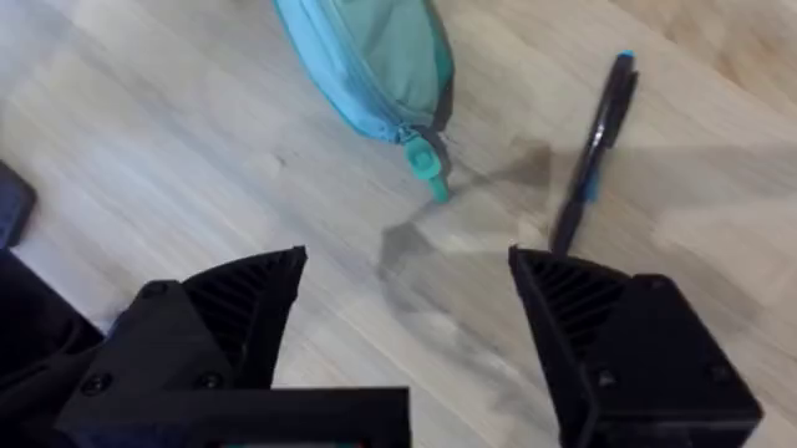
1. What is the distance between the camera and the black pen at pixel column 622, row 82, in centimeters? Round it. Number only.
28
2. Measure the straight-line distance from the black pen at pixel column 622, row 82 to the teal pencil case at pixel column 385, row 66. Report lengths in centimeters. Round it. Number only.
14
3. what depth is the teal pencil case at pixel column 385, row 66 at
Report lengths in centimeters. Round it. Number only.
25
